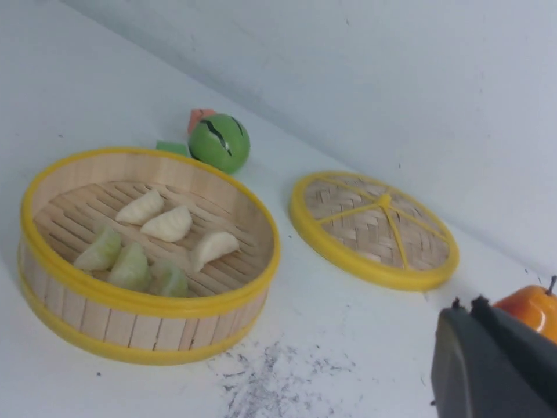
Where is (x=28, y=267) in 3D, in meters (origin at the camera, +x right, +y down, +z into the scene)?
(-0.194, 0.045, 0.405)

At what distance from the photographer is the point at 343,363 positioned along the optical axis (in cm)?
47.6

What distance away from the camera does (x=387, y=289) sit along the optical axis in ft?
1.926

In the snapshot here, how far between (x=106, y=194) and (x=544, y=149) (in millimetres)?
537

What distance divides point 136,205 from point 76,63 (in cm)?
50.8

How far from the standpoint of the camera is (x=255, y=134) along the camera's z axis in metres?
0.841

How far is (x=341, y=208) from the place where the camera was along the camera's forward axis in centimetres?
65.4

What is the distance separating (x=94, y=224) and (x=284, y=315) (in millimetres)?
200

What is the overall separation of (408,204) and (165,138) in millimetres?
351

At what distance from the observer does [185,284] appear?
45.7 cm

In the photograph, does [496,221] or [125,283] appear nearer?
[125,283]

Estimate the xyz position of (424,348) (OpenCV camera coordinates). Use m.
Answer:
(0.144, 0.138, 0.525)

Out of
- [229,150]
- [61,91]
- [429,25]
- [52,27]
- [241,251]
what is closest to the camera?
[241,251]

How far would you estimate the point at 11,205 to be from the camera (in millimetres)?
541

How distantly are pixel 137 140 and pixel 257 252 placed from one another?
12.03 inches

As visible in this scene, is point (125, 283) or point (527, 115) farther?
point (527, 115)

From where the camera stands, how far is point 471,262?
2.256ft

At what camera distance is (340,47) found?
77.6 centimetres

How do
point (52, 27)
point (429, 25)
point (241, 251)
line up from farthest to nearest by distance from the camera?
1. point (52, 27)
2. point (429, 25)
3. point (241, 251)

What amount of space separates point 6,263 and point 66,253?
7.1cm

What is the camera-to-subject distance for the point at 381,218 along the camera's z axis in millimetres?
649

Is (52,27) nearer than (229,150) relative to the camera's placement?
No

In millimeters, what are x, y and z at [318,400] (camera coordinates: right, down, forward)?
(33, 158, 433)
